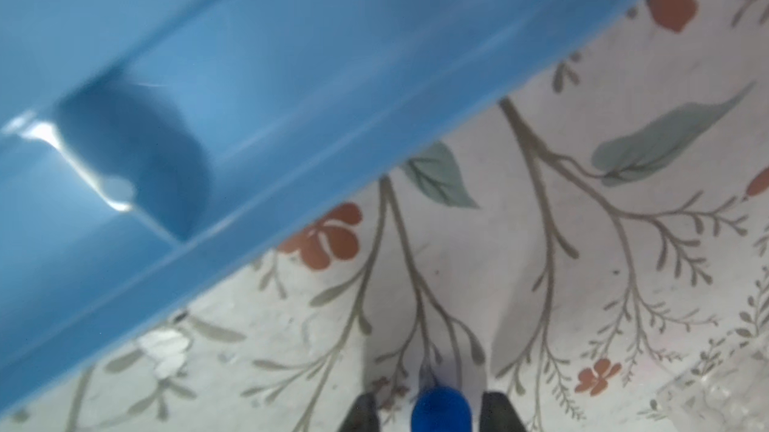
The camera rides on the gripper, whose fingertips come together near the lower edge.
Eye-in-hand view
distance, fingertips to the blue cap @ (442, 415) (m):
0.003
